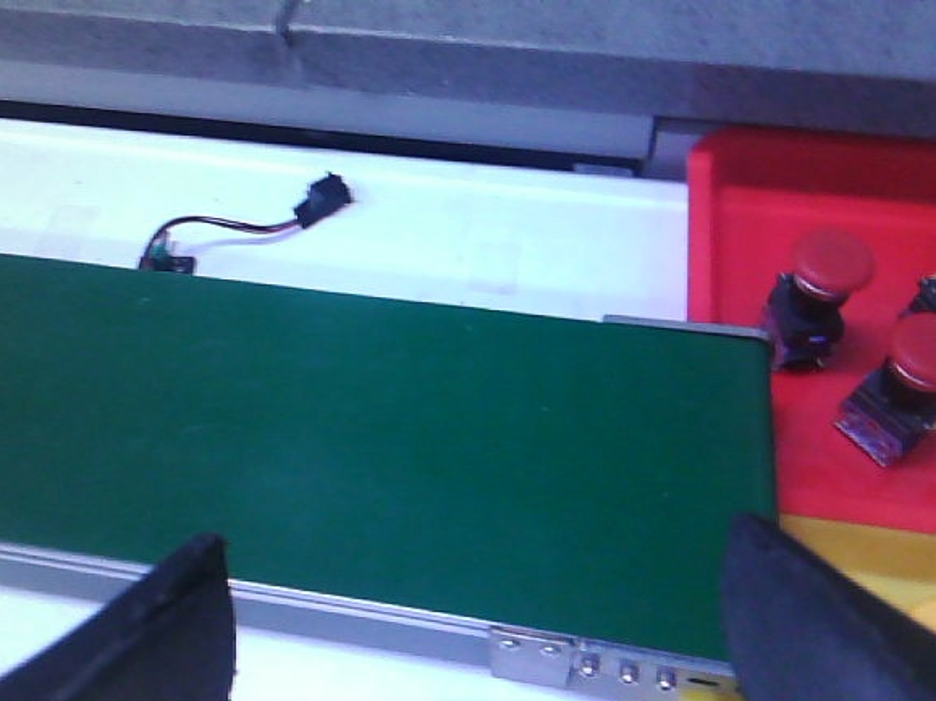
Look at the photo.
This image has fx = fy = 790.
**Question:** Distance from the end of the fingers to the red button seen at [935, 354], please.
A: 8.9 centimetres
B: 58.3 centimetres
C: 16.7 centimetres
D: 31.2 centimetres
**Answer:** D: 31.2 centimetres

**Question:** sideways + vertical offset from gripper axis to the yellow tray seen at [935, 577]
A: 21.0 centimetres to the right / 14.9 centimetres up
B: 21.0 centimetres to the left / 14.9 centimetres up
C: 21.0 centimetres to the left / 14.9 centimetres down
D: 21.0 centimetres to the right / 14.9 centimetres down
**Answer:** D: 21.0 centimetres to the right / 14.9 centimetres down

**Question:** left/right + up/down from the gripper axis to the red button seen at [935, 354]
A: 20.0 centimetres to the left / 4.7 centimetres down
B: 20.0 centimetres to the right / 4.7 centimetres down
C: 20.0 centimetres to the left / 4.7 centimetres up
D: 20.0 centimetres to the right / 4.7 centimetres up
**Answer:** B: 20.0 centimetres to the right / 4.7 centimetres down

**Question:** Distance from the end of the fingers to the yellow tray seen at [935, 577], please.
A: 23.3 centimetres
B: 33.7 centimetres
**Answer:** B: 33.7 centimetres

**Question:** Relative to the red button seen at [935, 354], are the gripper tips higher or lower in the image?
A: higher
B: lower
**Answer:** B: lower

